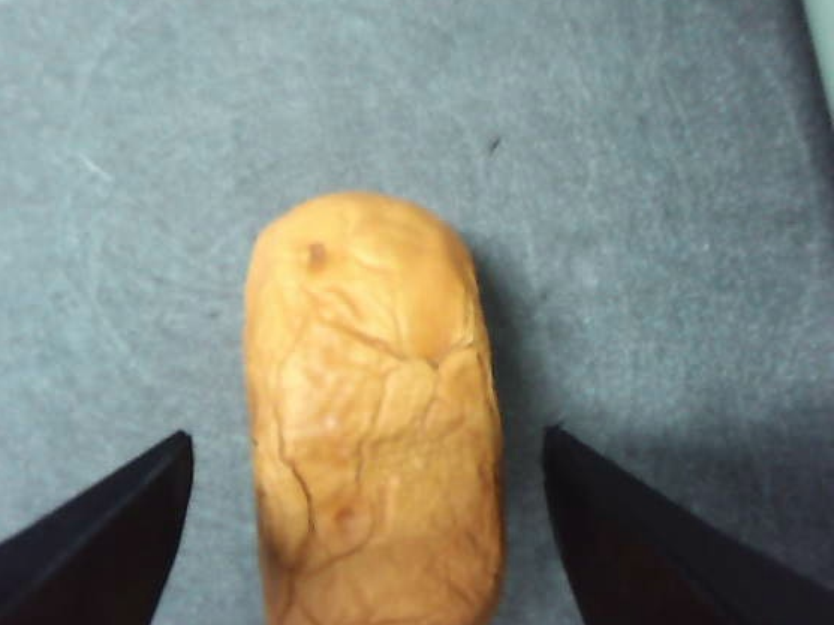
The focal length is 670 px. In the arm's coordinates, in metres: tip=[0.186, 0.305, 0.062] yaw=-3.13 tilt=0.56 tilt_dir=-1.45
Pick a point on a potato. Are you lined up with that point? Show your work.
Potato: at (373, 405)
Going straight down, the gripper lands at: (372, 452)
Gap right in the picture ≈ 0.001 m
Gap up in the picture ≈ 0.008 m
Picture right, in the arm's axes = (cos(yaw), sin(yaw)) = (cos(-3.13), sin(-3.13)) = (-1.000, -0.012)
Picture up, in the arm's axes = (-sin(yaw), cos(yaw)) = (0.012, -1.000)
Move = gap right × picture right + gap up × picture up = 0.001 × (-1.000, -0.012) + 0.008 × (0.012, -1.000) = (-0.001, -0.008) m
New position = tip + move = (0.186, 0.305) + (-0.001, -0.008) = (0.185, 0.297) m
Distance to move = √((-0.001)² + (-0.008)²) = 0.008 m
Lined up (within 0.02 m)? 0.008 < 0.02, so yes
